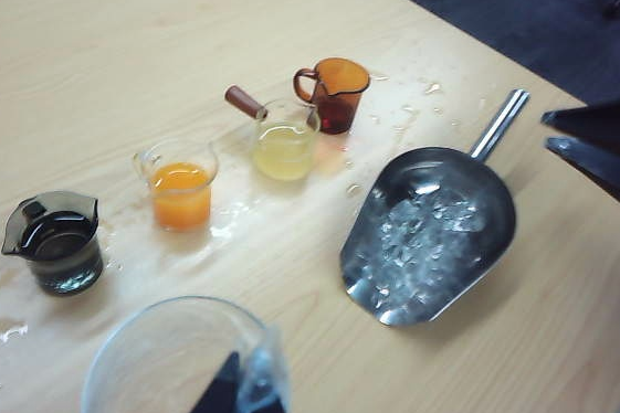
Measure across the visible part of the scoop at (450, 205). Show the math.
Physical size ≈ 11.9 cm
Edge pixels: (400, 156), (500, 255)
Size in pixels = sqrt((500 - 400)^2 + (255 - 156)^2) = 141 px
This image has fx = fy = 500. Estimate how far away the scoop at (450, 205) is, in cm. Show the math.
Depth = focal length * physical size / size in pixels = 500 * 11.9 / 141 = 42.2 cm
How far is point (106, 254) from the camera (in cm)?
40.7
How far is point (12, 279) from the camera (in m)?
0.38
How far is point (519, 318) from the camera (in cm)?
42.4
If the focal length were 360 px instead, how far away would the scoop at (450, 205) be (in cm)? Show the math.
Depth = focal length * physical size / size in pixels = 360 * 11.9 / 141 = 30.4 cm
